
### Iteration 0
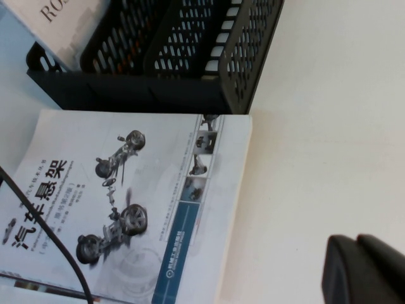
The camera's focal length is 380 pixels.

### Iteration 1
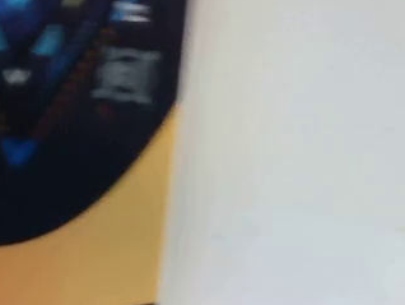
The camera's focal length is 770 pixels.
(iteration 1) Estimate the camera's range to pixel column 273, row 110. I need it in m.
0.236
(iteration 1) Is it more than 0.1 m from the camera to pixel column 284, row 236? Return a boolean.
True
